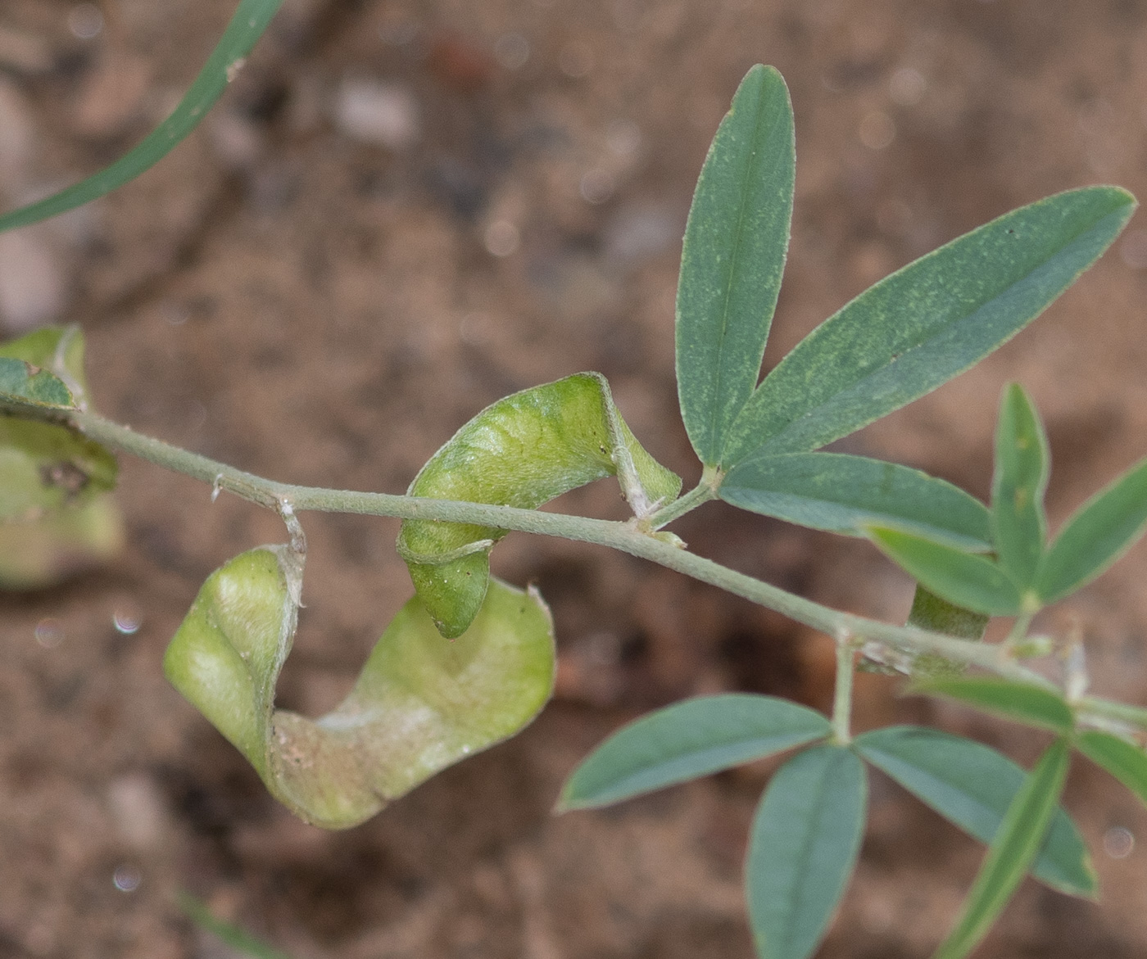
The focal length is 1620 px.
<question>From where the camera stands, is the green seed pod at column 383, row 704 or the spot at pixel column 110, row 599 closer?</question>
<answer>green seed pod at column 383, row 704</answer>
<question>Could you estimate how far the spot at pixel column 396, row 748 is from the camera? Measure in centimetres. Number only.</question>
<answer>9.1</answer>
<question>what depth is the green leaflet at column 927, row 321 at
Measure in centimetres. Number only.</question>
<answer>7.9</answer>
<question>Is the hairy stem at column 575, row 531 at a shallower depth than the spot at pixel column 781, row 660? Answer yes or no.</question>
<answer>Yes.</answer>
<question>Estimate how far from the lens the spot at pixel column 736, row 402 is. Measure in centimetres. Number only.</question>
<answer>8.3</answer>
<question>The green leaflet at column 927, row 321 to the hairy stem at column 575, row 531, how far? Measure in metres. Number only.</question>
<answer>0.020</answer>
